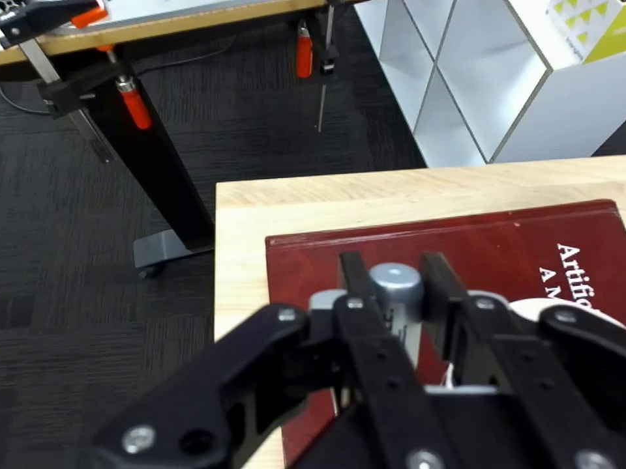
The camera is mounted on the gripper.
The estimated depth of the spot at (75,337) from the camera is 1192 mm.
The estimated depth of the spot at (12,435) from the camera is 1104 mm.
The spot at (396,284) sits 155 mm from the camera.
Seen from the camera, of the spot at (162,254) and the spot at (351,441) the further one is the spot at (162,254).
As far as I can tell, the spot at (434,103) is 1231 mm from the camera.
The estimated distance from the spot at (12,435) to the spot at (351,441) is 1315 mm.
Seen from the camera, the spot at (114,357) lies at a depth of 1174 mm.
